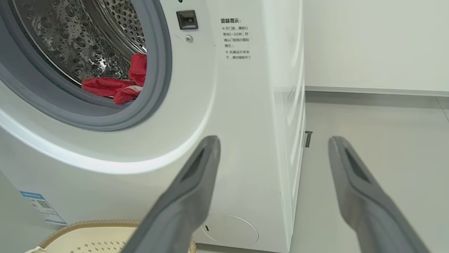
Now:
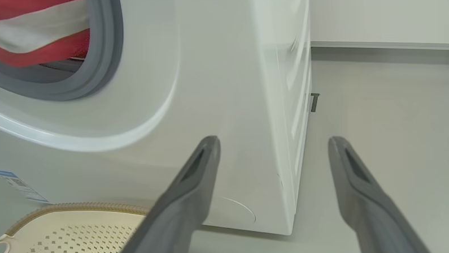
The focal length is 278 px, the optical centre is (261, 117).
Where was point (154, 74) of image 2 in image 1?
[189, 112]
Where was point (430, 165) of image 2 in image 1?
[409, 195]
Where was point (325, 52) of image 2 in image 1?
[321, 96]
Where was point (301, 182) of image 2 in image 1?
[297, 209]
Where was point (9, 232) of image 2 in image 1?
[42, 245]
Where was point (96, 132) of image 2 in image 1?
[130, 157]
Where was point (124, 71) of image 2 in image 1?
[165, 108]
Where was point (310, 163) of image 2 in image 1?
[305, 193]
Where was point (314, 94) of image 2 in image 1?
[308, 132]
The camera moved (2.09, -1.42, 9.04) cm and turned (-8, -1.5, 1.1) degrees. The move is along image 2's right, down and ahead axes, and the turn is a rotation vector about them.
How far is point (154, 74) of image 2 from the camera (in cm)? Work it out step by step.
In image 1: (189, 112)
Lens distortion: small
Corrected for the turn = (189, 112) rotated by (8, 1.5, -1.1) degrees = (195, 74)
Parallax in x = 195 − 154 = 41 px
Pixels from centre = 195 − 261 = -66 px
Depth = (focal length × move right − pixels from centre × move ahead) ÷ parallax = (278 × 2.09 − (-66) × 9.04) ÷ 41 = (581.02 − (-596.64)) ÷ 41 = 1177.66 ÷ 41 = 28.7 cm
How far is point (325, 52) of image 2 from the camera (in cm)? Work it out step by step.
In image 1: (321, 96)
Lens distortion: small
Corrected for the turn = (321, 96) rotated by (8, 1.5, -1.1) degrees = (329, 55)
Parallax in x = 329 − 325 = 4 px, too small to triangulate
Depth by eye ≈ 91.0 cm
